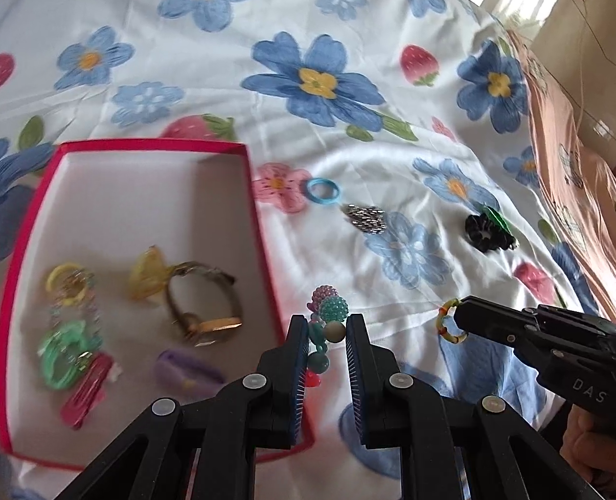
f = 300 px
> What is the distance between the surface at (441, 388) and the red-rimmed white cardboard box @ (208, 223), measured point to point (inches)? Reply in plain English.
The 3D distance between the surface at (441, 388) and the red-rimmed white cardboard box @ (208, 223) comes to 9.6 inches.
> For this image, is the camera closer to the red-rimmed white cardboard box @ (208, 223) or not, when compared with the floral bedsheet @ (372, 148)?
yep
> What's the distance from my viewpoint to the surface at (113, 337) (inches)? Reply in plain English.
From the viewpoint of this photo, the surface at (113, 337) is 6.9 inches away.
